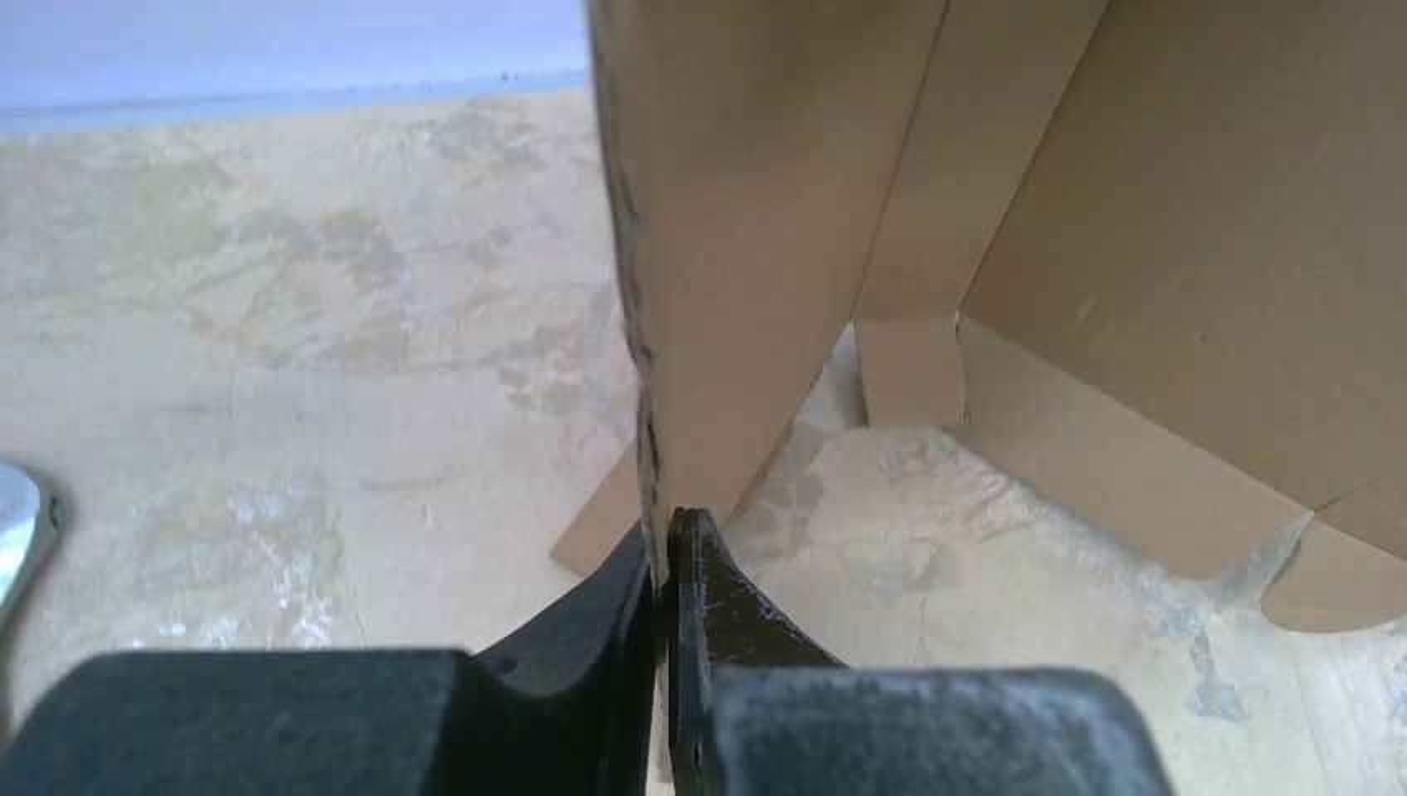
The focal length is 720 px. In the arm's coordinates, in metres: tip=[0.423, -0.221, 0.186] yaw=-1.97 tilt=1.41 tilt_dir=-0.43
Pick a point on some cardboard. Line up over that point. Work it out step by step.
Cardboard: at (1105, 247)
Going straight down, the gripper lands at: (610, 680)
Gap right in the picture ≈ 0.177 m
Gap up in the picture ≈ 0.149 m
Picture right, in the arm's axes = (cos(yaw), sin(yaw)) = (cos(-1.97), sin(-1.97)) = (-0.389, -0.921)
Picture up, in the arm's axes = (-sin(yaw), cos(yaw)) = (0.921, -0.389)
Move = gap right × picture right + gap up × picture up = 0.177 × (-0.389, -0.921) + 0.149 × (0.921, -0.389) = (0.068, -0.221) m
New position = tip + move = (0.423, -0.221) + (0.068, -0.221) = (0.491, -0.442) m
Distance to move = √(0.068² + (-0.221)²) = 0.231 m
Lined up before the move (within 0.02 m)? 0.231 ≥ 0.02, so no
